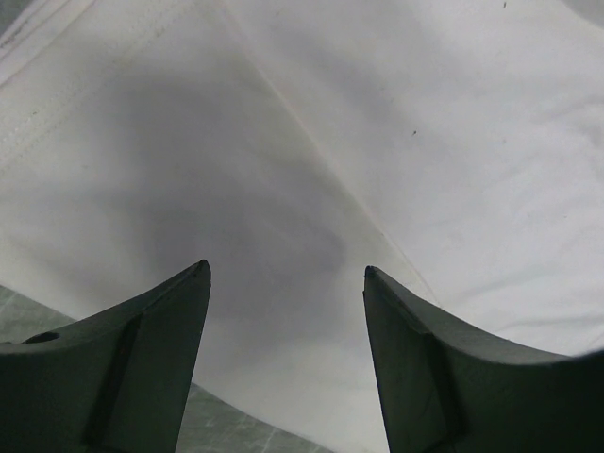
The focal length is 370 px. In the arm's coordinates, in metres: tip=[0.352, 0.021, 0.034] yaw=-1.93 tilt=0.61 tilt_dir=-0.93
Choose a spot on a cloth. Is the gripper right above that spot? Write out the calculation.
Cloth: at (293, 143)
Where the gripper would land: (269, 248)
Error right in the image ≈ 0.011 m
Error up in the image ≈ 0.047 m
Image right, in the arm's axes = (cos(yaw), sin(yaw)) = (cos(-1.93), sin(-1.93)) = (-0.352, -0.936)
Image up, in the arm's axes = (-sin(yaw), cos(yaw)) = (0.936, -0.352)
Move = error right × image right + error up × image up = 0.011 × (-0.352, -0.936) + 0.047 × (0.936, -0.352) = (0.040, -0.027) m
Target = tip + move = (0.352, 0.021) + (0.040, -0.027) = (0.392, -0.006) m
Length of the move = √(0.040² + (-0.027)²) = 0.048 m
Lined up (within 0.02 m)? 0.048 ≥ 0.02, so no
